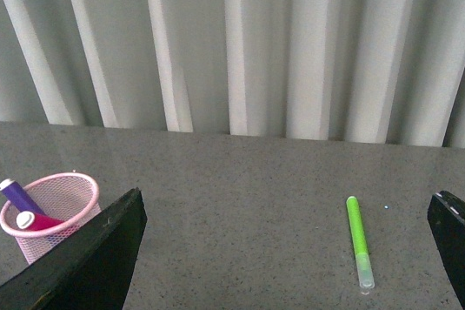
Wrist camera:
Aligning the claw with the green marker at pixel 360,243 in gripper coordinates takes 11.8 centimetres right and 25.7 centimetres down.
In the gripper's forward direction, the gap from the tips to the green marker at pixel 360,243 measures 20.6 centimetres.
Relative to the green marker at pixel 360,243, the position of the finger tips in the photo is higher.
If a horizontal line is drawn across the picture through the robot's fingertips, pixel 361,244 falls below it.
